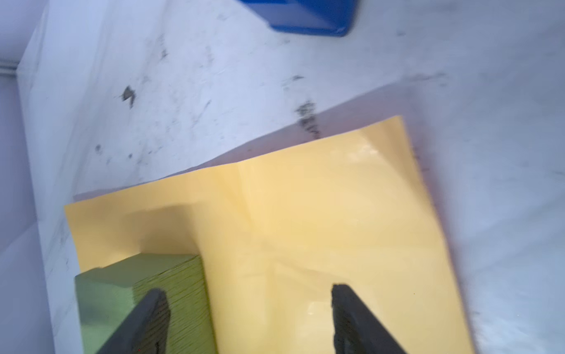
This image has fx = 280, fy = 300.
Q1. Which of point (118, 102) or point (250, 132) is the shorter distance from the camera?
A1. point (250, 132)

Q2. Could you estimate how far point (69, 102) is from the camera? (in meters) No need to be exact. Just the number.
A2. 0.44

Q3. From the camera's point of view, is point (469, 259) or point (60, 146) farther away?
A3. point (60, 146)

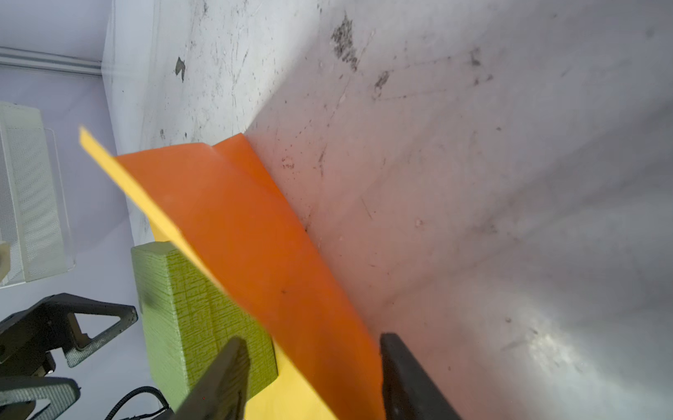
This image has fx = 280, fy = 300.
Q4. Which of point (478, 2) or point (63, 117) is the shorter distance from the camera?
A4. point (478, 2)

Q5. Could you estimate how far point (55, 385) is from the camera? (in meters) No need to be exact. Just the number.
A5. 0.18

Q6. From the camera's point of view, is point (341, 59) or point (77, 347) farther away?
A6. point (77, 347)

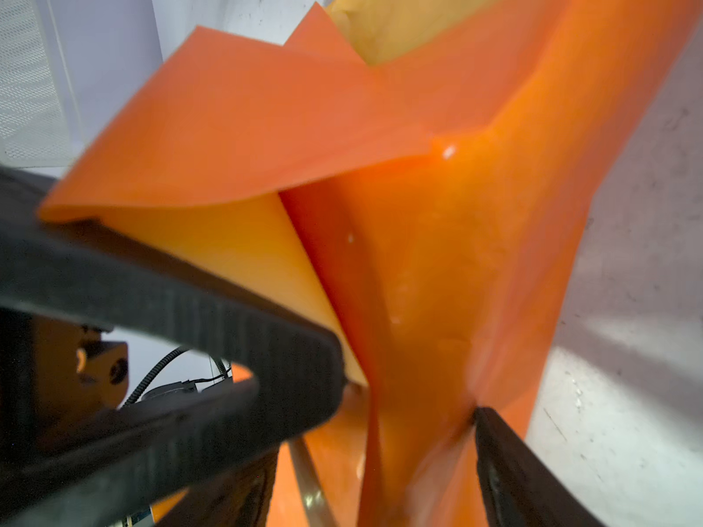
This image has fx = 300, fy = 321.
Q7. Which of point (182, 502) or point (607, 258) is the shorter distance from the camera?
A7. point (182, 502)

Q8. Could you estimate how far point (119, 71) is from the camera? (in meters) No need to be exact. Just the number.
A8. 0.50

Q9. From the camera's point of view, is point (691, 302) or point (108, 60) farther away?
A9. point (108, 60)

